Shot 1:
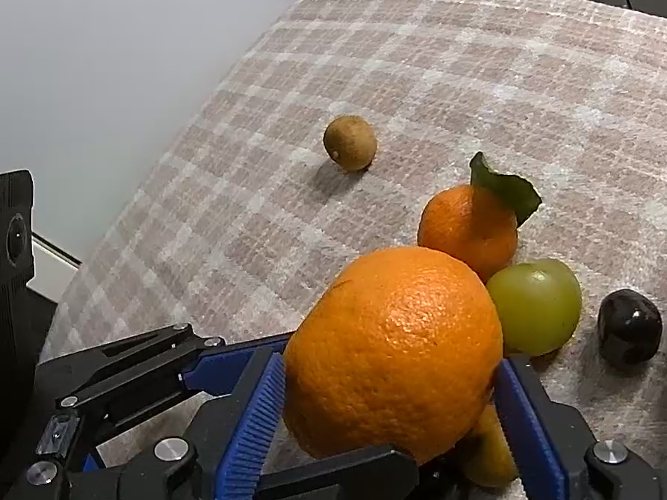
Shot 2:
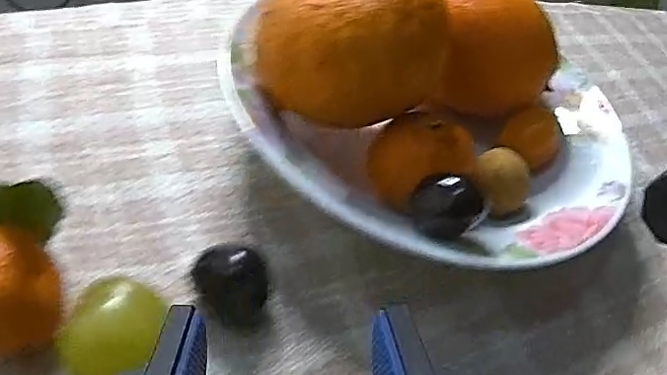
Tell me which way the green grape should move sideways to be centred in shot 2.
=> right
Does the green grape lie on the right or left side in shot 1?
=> right
